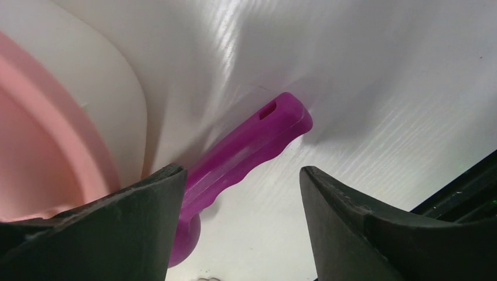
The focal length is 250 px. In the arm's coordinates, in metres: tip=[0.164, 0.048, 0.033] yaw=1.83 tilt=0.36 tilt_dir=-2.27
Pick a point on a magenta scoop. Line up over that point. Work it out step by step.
Magenta scoop: at (252, 147)
Going straight down, the gripper lands at: (242, 170)
Gap right in the image ≈ 0.005 m
Gap up in the image ≈ 0.016 m
Image right, in the arm's axes = (cos(yaw), sin(yaw)) = (cos(1.83), sin(1.83)) = (-0.256, 0.967)
Image up, in the arm's axes = (-sin(yaw), cos(yaw)) = (-0.967, -0.256)
Move = gap right × image right + gap up × image up = 0.005 × (-0.256, 0.967) + 0.016 × (-0.967, -0.256) = (-0.017, 0.001) m
Goal = tip + move = (0.164, 0.048) + (-0.017, 0.001) = (0.147, 0.049) m
Distance to move = √((-0.017)² + 0.001²) = 0.017 m
Lined up before the move (within 0.02 m)? 0.017 < 0.02, so yes
